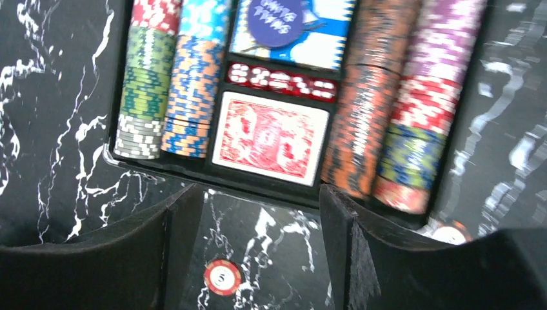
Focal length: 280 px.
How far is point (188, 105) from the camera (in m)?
0.229
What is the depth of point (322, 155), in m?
0.238
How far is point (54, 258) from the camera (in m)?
0.048
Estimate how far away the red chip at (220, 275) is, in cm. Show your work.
Physical size ~ 4.0 cm
Edge pixels: (205, 268), (239, 285)
Apparent size = sqrt((239 - 205)**2 + (285 - 268)**2) = 38 px
Distance = focal length * physical size / apparent size = 280 * 4.0 / 38 = 29.5 cm
